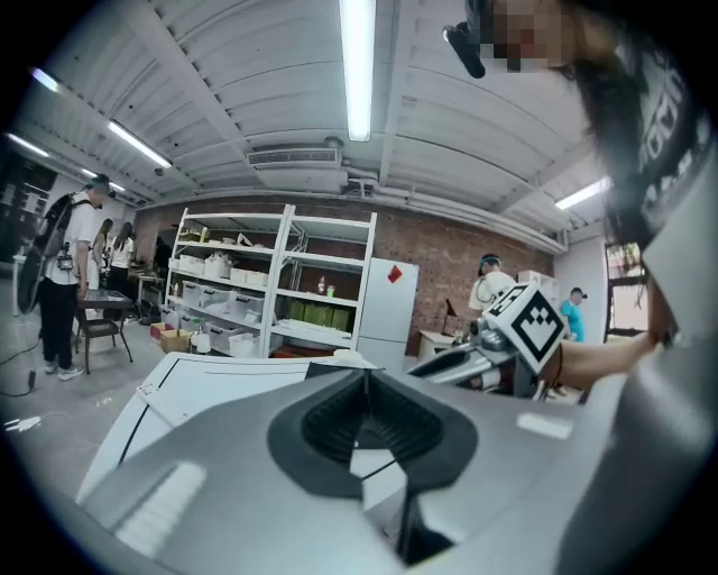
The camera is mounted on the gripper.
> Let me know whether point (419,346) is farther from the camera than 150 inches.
no
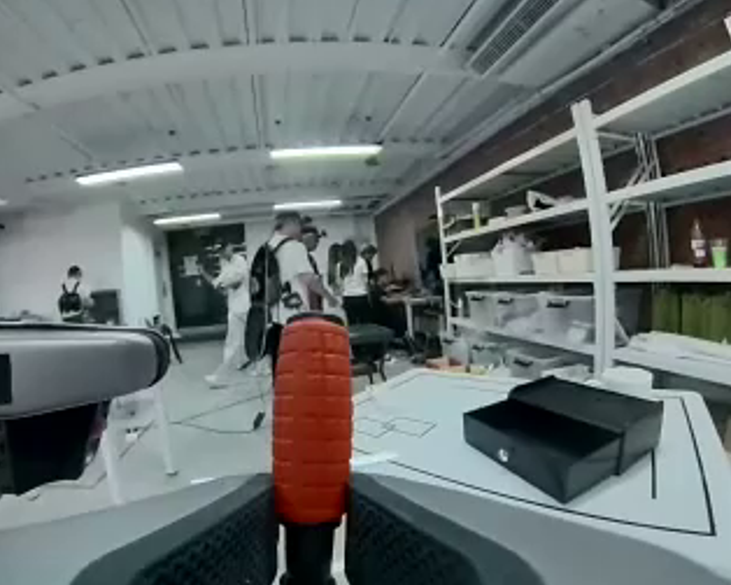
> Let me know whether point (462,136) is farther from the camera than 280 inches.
no
